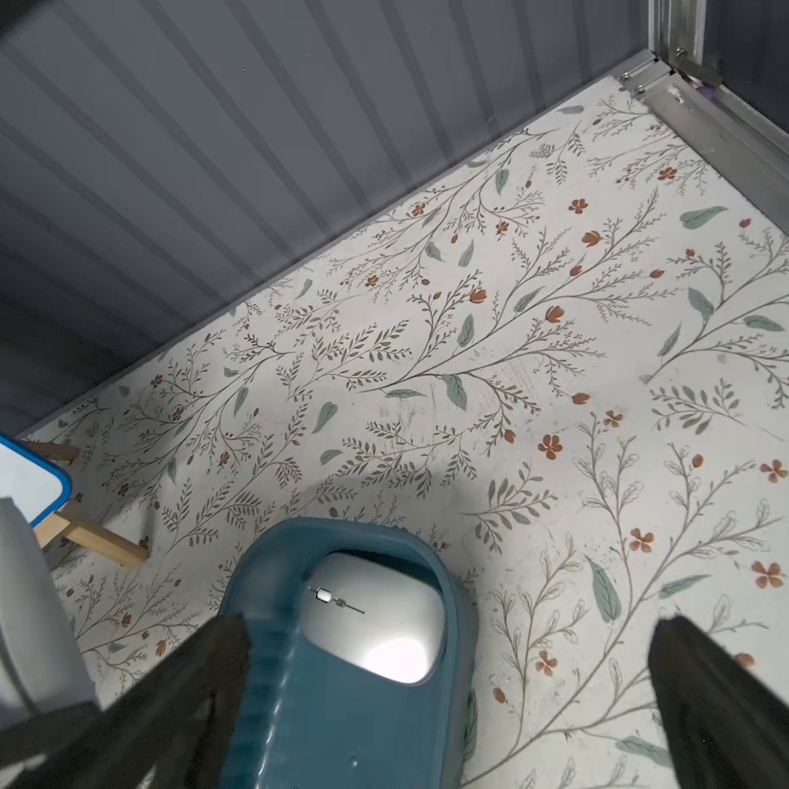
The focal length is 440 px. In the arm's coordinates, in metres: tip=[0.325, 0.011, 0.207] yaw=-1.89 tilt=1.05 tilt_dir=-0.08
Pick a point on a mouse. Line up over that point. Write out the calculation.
Mouse: at (373, 615)
Where the gripper would land: (585, 660)
Gap right in the picture ≈ -0.125 m
Gap up in the picture ≈ 0.023 m
Picture right, in the arm's axes = (cos(yaw), sin(yaw)) = (cos(-1.89), sin(-1.89)) = (-0.314, -0.949)
Picture up, in the arm's axes = (-sin(yaw), cos(yaw)) = (0.949, -0.314)
Move = gap right × picture right + gap up × picture up = -0.125 × (-0.314, -0.949) + 0.023 × (0.949, -0.314) = (0.061, 0.111) m
New position = tip + move = (0.325, 0.011) + (0.061, 0.111) = (0.386, 0.122) m
Length of the move = √(0.061² + 0.111²) = 0.127 m
Lined up already (within 0.02 m)? 0.127 ≥ 0.02, so no
